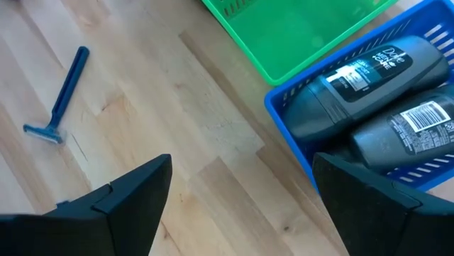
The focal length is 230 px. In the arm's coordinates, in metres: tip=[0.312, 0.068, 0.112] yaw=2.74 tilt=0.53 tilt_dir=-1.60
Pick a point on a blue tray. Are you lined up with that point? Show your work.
Blue tray: pixel (426, 21)
Spot straight below the gripper: (263, 164)
Offset right in the image ≈ 0.131 m
Offset up in the image ≈ 0.111 m
Image right, in the arm's axes = (cos(yaw), sin(yaw)) = (cos(2.74), sin(2.74)) = (-0.920, 0.391)
Image up, in the arm's axes = (-sin(yaw), cos(yaw)) = (-0.391, -0.920)
Move = offset right · image right + offset up · image up = 0.131 · (-0.920, 0.391) + 0.111 · (-0.391, -0.920) = (-0.164, -0.051) m
New position = tip + move = (0.312, 0.068) + (-0.164, -0.051) = (0.148, 0.017) m
Length of the move = √((-0.164)² + (-0.051)²) = 0.172 m
Lined up (within 0.02 m)? 0.172 ≥ 0.02, so no
